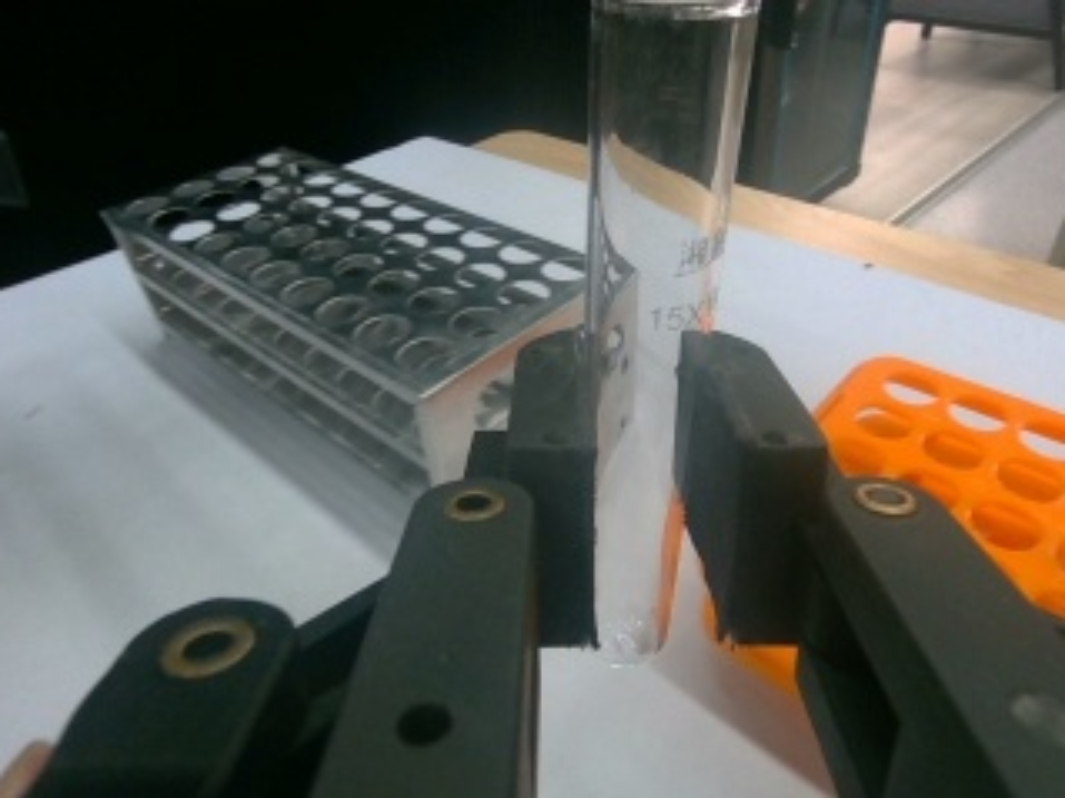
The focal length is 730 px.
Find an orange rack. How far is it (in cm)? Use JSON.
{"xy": [919, 425], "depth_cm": 23.5}
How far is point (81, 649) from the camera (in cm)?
24.0
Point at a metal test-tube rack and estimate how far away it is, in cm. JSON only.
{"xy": [365, 295], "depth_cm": 26.9}
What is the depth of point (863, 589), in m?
0.06
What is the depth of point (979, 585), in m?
0.06
